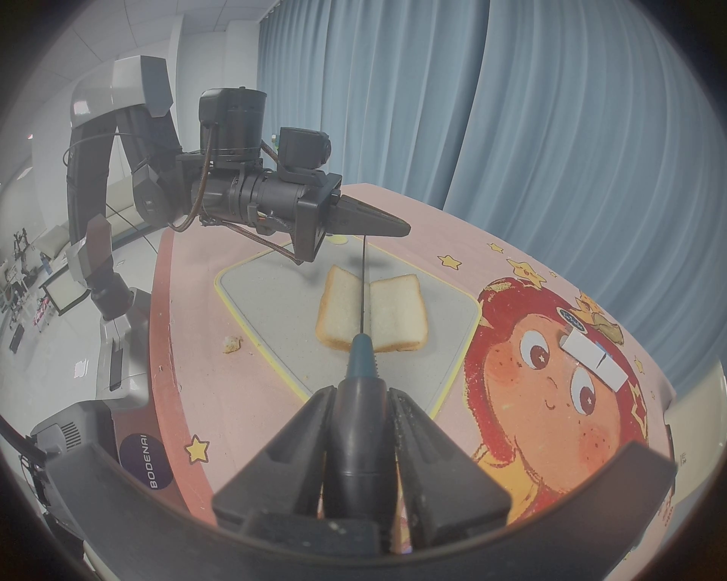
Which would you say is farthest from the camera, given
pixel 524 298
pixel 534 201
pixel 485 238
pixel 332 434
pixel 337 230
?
pixel 534 201

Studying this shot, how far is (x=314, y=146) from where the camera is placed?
0.12m

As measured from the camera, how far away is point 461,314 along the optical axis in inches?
7.66

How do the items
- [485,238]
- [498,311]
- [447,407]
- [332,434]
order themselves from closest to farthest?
1. [332,434]
2. [447,407]
3. [498,311]
4. [485,238]

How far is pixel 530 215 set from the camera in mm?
645

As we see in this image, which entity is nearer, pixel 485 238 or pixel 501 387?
pixel 501 387

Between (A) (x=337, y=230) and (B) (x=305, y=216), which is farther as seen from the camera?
(A) (x=337, y=230)

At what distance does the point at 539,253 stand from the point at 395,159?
0.91 metres

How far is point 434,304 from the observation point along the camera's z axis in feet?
0.66

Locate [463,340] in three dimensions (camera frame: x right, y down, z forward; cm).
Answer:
(9.4, 4.8, 16.9)

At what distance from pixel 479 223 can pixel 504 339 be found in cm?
82.7

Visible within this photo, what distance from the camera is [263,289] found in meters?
0.19

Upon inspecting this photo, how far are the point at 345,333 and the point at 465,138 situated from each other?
945 millimetres

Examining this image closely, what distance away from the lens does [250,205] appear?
0.14m

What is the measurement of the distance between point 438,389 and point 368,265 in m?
0.16

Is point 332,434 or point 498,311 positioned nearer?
point 332,434

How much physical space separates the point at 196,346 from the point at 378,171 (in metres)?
1.32

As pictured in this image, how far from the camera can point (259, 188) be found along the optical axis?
140 mm

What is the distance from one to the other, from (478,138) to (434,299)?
0.88m

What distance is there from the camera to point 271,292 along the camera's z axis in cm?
19.2

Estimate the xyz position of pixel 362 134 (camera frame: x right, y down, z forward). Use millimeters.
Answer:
(-5, -1020, 1083)

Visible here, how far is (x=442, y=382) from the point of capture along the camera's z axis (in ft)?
0.45

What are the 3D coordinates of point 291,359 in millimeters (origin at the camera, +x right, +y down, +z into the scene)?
(-55, 53, 142)
